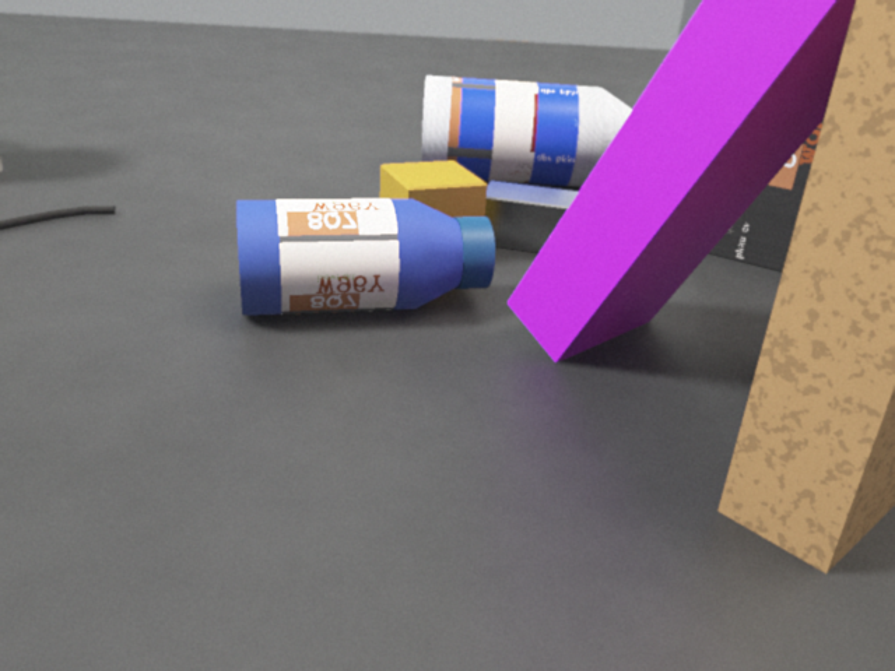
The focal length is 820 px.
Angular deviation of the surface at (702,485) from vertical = 90 degrees
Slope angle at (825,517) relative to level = 90 degrees
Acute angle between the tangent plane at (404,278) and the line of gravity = 3 degrees
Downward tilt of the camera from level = 27 degrees
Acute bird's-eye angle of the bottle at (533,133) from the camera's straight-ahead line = 89 degrees
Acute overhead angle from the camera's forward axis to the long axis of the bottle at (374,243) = 75 degrees
